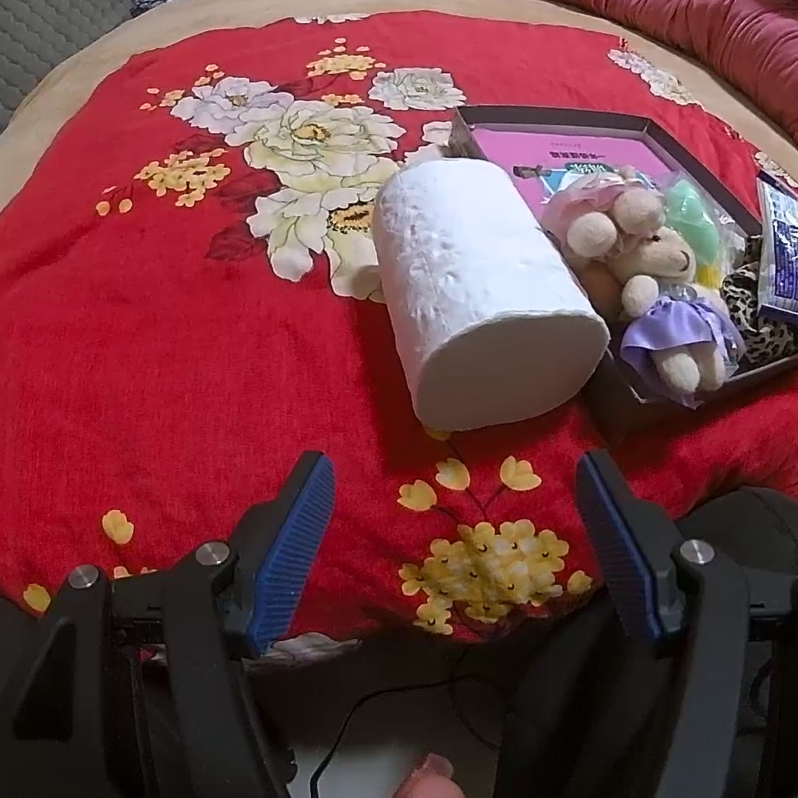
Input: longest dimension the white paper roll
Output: approximately 14.4 centimetres
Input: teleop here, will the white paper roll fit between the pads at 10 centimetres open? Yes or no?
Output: yes
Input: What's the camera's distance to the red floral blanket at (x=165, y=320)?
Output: approximately 24.5 centimetres
